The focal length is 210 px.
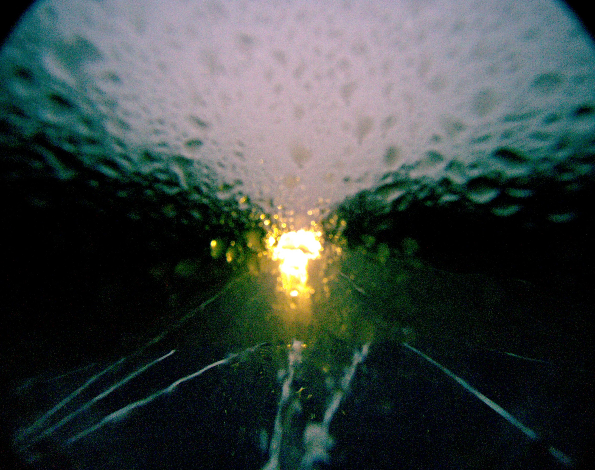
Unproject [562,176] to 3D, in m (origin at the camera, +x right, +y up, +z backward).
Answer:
(10.56, 2.44, -8.35)

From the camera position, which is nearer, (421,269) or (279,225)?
(421,269)

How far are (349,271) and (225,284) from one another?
17.1 feet

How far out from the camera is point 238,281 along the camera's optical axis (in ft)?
25.9

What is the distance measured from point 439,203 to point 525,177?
5.51m

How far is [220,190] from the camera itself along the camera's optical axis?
4933cm

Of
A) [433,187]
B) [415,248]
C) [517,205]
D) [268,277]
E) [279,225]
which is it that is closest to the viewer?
[268,277]

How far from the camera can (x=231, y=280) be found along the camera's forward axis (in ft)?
27.2

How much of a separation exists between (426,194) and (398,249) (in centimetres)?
571

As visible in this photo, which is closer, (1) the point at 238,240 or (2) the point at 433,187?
(2) the point at 433,187

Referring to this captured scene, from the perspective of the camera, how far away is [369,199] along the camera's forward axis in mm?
42322

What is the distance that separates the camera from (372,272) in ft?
28.8

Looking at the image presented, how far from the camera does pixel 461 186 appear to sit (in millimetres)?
15489

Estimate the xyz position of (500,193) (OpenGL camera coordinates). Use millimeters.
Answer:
(10271, 2212, -10651)

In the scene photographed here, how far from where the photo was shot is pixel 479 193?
12746mm

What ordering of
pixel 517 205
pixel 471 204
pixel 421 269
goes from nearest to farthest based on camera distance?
pixel 421 269, pixel 517 205, pixel 471 204

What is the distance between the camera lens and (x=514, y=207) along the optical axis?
34.1 feet

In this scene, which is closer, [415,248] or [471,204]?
[471,204]

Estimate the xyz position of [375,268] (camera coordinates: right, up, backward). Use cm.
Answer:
(359, -147, -977)

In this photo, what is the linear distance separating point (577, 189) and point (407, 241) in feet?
38.1

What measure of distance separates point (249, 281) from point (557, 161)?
45.5ft

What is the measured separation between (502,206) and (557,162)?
3.17 m

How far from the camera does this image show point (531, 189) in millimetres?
10306
